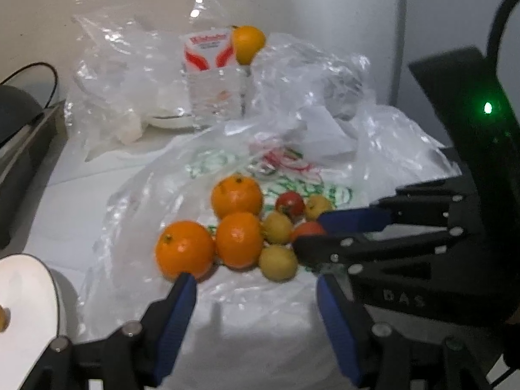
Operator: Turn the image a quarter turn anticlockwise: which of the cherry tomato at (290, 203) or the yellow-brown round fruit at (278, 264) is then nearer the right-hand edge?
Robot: The yellow-brown round fruit.
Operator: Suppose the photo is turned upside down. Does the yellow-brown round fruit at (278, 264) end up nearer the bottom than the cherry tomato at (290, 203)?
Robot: No.
